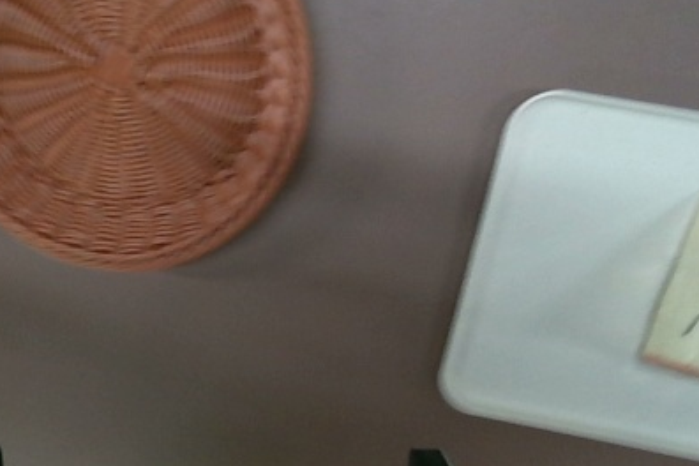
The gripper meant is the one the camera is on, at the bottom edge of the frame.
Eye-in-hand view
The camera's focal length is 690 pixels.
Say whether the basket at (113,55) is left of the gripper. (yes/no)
yes
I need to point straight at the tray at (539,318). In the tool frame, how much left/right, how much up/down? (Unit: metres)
right 0.232 meters; down 0.073 meters
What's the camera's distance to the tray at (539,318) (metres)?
0.539 meters
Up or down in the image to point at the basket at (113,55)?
up
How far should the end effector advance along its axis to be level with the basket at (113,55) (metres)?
0.375 meters
